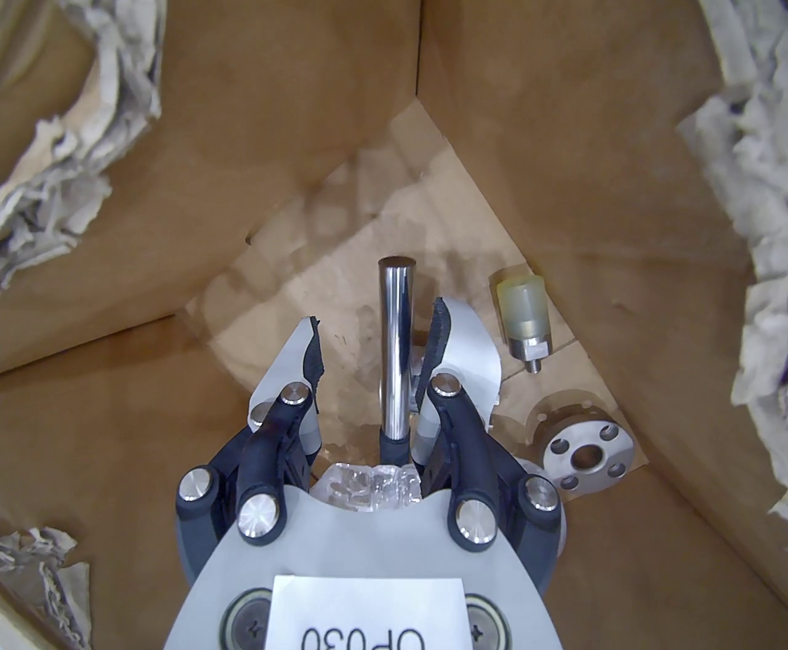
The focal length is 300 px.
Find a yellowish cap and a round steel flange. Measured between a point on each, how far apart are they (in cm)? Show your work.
Yellowish cap: pixel (523, 317), depth ≈ 16.8 cm
Round steel flange: pixel (585, 458), depth ≈ 18.5 cm
Gap in the image plane ≈ 10.7 cm
Depth gap = 18.5 - 16.8 = 1.7 cm
Total distance = √(gap in the image plane² + depth gap²) = √(10.7² + 1.7²) = 10.8 cm
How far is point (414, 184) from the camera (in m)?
0.179
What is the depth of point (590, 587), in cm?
16.0
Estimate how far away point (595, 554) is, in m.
0.173
